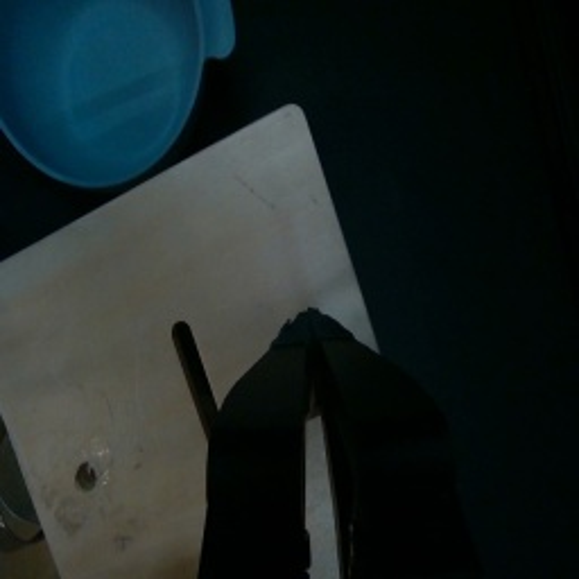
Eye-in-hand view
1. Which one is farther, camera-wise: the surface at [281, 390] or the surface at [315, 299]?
The surface at [315, 299].
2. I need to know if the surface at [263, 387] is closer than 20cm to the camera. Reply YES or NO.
YES.
